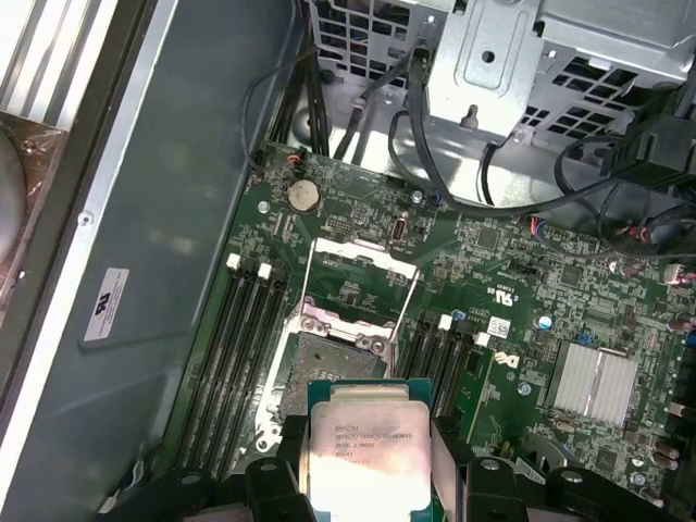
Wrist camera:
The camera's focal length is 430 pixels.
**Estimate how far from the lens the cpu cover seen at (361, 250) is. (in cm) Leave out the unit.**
28.2

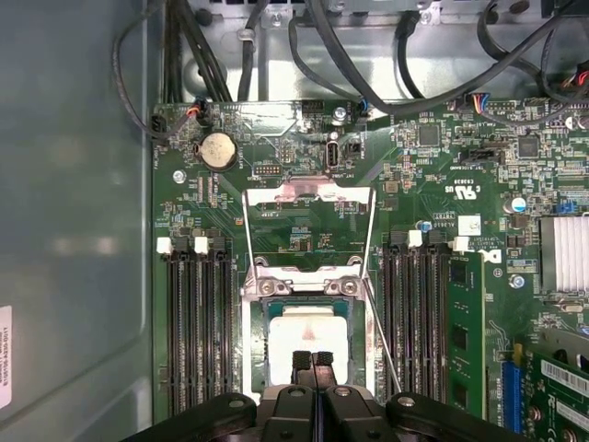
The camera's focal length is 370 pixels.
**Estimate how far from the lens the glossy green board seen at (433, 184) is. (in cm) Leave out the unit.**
21.2

